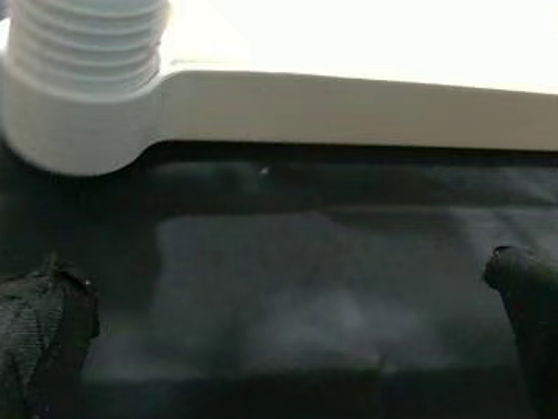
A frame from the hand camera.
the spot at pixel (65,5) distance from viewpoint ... 0.162 metres
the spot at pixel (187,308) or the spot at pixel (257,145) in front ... the spot at pixel (187,308)
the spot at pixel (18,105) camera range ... 0.184 metres
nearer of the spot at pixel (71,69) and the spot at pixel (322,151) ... the spot at pixel (71,69)
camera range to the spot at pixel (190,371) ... 0.168 metres
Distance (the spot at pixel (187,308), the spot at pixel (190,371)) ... 0.020 metres
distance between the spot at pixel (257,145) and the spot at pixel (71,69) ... 0.081 metres
